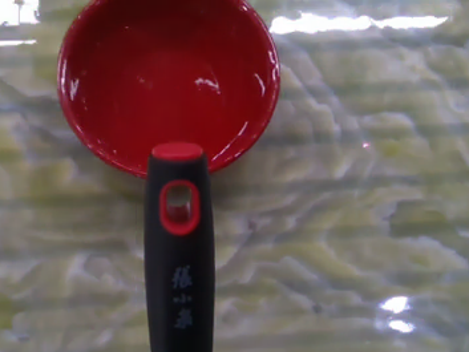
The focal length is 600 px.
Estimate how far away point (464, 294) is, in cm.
46.8
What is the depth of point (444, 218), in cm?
47.9
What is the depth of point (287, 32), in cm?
50.6
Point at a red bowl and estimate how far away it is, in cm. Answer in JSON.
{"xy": [168, 72], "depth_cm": 48.5}
